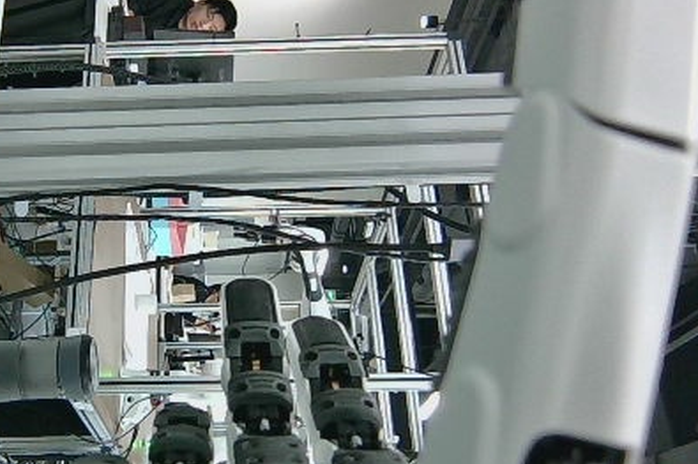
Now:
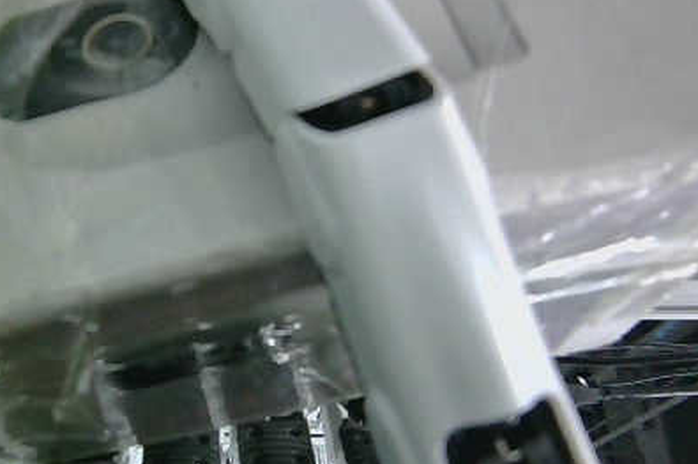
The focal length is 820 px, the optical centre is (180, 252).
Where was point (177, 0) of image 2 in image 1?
out of view
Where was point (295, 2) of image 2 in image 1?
out of view
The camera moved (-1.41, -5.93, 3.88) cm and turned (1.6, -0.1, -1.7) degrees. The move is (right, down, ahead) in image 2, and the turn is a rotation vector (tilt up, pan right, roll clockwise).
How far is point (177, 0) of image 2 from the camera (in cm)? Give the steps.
Match in image 1: out of view, so can't triangulate
Depth ≈ 19.7 cm
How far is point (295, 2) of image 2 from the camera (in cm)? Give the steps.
Match in image 1: out of view, so can't triangulate
Depth ≈ 16.8 cm
